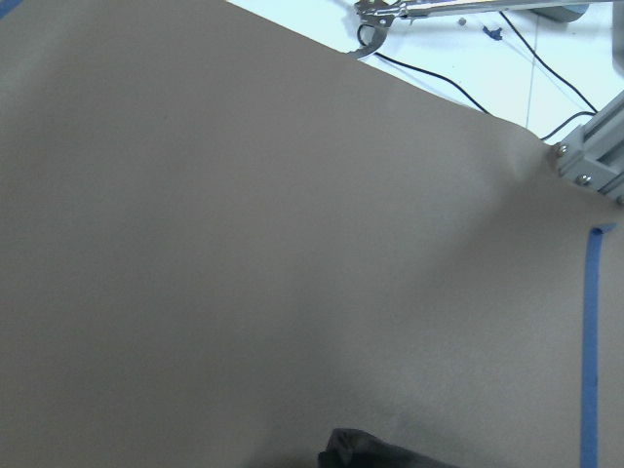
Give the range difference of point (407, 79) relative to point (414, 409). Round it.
28 cm

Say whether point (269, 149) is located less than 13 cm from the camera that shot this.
nope

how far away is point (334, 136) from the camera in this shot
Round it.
29 cm

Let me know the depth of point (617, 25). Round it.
66 cm

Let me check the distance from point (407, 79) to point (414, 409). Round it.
38 cm

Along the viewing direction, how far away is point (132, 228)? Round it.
23 cm

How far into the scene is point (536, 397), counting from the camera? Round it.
24 cm

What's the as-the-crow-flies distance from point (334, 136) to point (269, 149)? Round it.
5 cm

